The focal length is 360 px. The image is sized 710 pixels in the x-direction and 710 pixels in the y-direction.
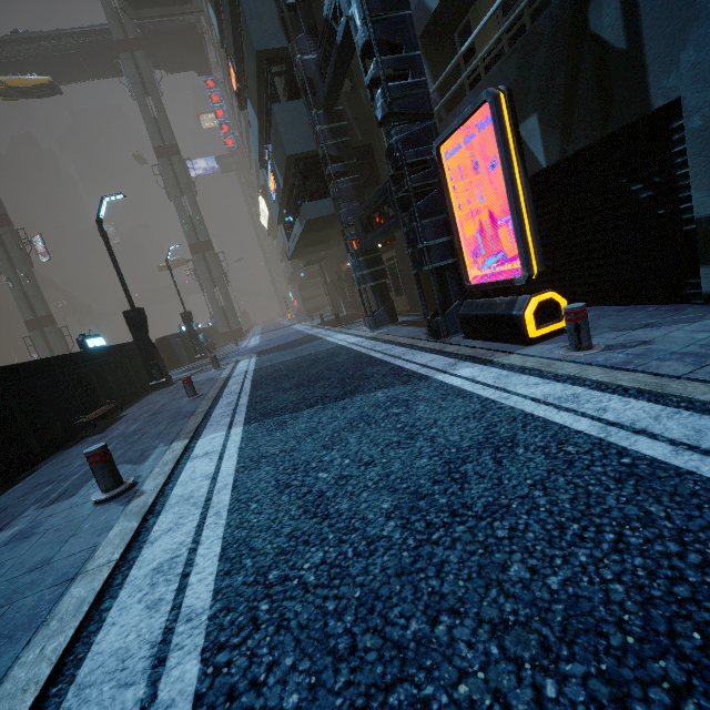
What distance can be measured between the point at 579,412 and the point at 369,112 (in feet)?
39.6

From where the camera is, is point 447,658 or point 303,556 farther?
point 303,556

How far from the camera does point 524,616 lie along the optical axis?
149 cm

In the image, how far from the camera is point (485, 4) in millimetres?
7324

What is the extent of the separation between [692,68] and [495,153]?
3358mm

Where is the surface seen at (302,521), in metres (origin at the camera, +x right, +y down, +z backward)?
(-0.38, 1.22, -2.59)

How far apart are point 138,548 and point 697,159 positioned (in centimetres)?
709

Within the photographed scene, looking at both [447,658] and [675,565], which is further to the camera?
[675,565]

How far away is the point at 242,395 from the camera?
770 cm

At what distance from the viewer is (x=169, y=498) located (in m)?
3.71

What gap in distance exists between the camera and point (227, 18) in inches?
529

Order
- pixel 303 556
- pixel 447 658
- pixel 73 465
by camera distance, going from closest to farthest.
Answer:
1. pixel 447 658
2. pixel 303 556
3. pixel 73 465

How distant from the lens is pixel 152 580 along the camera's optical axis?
243cm

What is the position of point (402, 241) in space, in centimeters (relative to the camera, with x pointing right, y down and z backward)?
(164, -395, -1233)

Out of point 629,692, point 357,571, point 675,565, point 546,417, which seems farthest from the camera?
point 546,417

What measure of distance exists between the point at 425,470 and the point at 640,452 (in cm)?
141

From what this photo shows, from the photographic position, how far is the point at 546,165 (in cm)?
606

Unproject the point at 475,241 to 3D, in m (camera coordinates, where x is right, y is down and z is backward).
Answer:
(2.95, -2.78, -8.69)

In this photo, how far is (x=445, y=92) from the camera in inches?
333

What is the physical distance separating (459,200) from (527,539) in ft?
18.8

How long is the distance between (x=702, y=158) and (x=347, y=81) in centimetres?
1117

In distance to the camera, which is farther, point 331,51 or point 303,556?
point 331,51

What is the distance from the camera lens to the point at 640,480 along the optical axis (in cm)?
204
